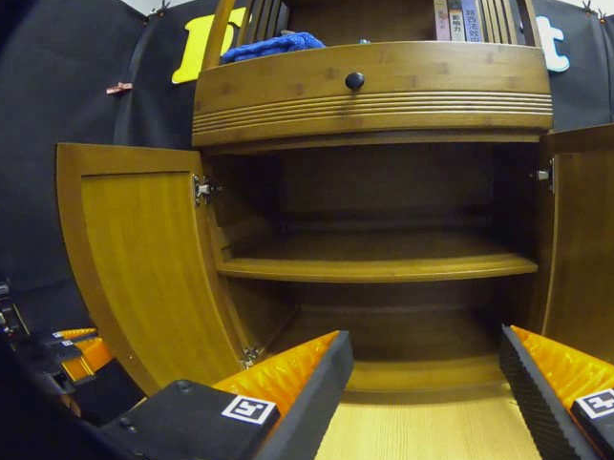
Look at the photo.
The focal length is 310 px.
Query: Give me the range from the camera to the blue cloth at (274, 43). In mm, please.
Result: Looks like 443 mm.
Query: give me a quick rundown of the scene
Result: A wooden cabinet stands with both doors open, showing empty shelves inside. Above them is a closed drawer, with a blue cloth and some books on the level over it. Two orange and black gripper jaws reach in from the bottom, and dark material covers the wall behind.
Query: What's the camera depth reading for the point at (560, 366) (mm)?
Result: It's 77 mm away.
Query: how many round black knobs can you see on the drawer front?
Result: Just one
Query: Depth ordering question: the wooden shoe cabinet at (380, 96) in front of the point at (349, 41) relative to the camera? Write 1 for yes and 0 for no.
Result: 1
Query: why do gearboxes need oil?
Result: Oil cuts friction and wear between the gear teeth and helps carry heat away.
Query: From this vantage point, how far off is the point at (374, 36) (mm)?
Result: I'd estimate 714 mm.
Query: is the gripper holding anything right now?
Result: No, nothing between the jaws
